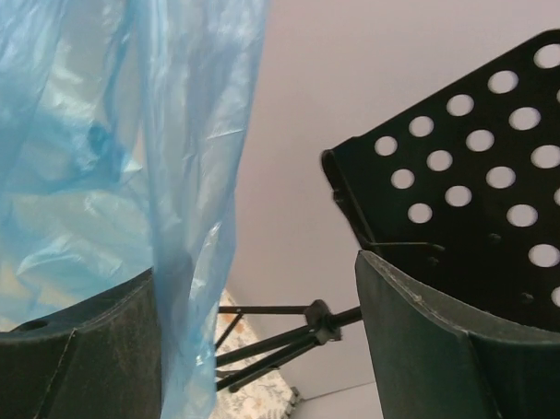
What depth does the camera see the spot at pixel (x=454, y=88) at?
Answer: 38.6 centimetres
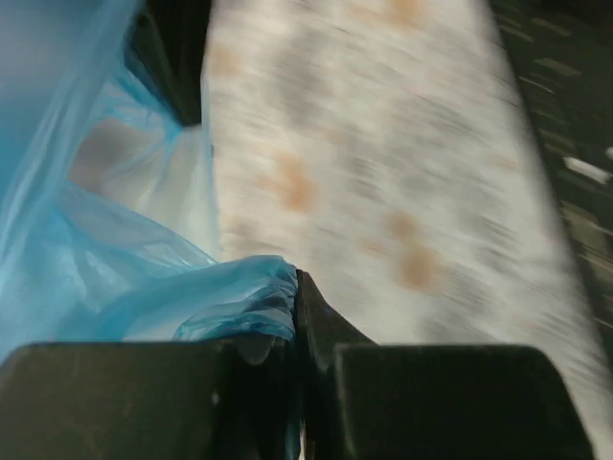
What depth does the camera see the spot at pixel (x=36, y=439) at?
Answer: 2.9 centimetres
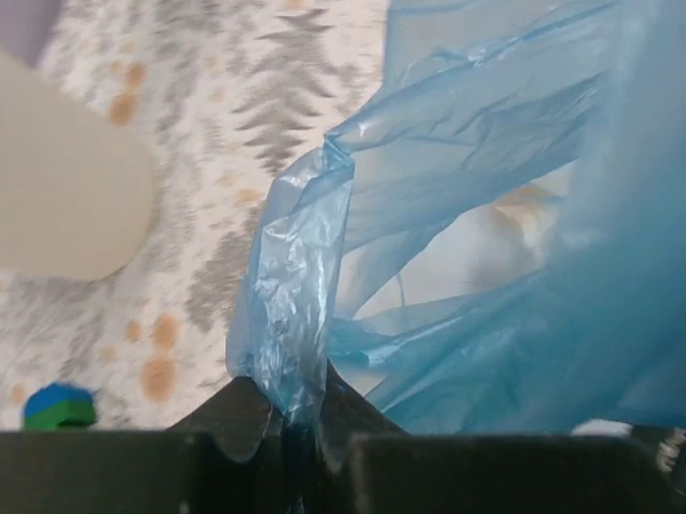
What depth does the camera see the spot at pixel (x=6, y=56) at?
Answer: 37.2 centimetres
